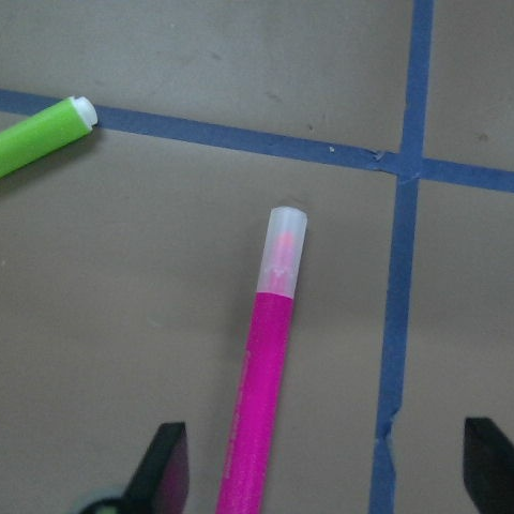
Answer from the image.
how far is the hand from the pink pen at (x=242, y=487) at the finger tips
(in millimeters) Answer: I'd put it at 44 mm.
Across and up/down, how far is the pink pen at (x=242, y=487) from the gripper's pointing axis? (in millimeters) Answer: Move the gripper 28 mm left and 29 mm down.
